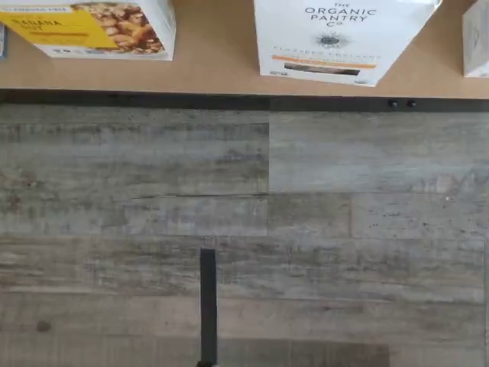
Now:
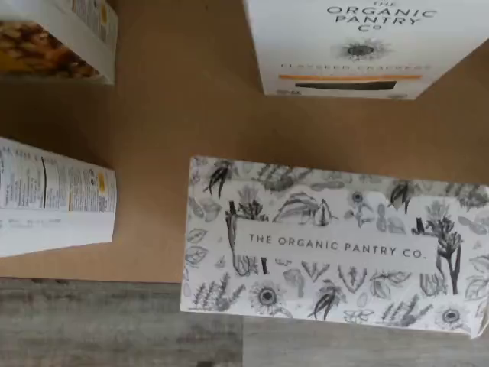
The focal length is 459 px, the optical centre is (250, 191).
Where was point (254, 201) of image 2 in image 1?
out of view
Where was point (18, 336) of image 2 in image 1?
[89, 160]
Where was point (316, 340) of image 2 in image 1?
[327, 159]
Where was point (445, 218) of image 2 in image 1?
out of view
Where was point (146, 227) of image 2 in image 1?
[198, 50]
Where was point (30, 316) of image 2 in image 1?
[98, 145]
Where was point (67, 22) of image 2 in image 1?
out of view
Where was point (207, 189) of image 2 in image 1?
out of view
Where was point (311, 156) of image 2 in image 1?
out of view
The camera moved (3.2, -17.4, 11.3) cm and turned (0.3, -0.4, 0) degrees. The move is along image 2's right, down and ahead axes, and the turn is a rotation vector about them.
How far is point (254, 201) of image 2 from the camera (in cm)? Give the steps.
In image 1: out of view, so can't triangulate
Estimated depth ~ 18.2 cm
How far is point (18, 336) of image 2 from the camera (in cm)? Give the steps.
In image 1: (89, 160)
Lens distortion: small
Corrected for the turn = (89, 160) rotated by (-0.3, 0.4, 0) degrees = (93, 162)
Parallax in y = 162 - 336 = -174 px
Pixels from centre = 162 - 191 = -29 px
Depth = (focal length * move down - pixels from centre * move ahead) / parallax = (459 * (-17.4) - (-29) * 11.3) / (-174) = (-7986.6 - (-327.7)) / (-174) = -7658.9 / (-174) = 44.0 cm
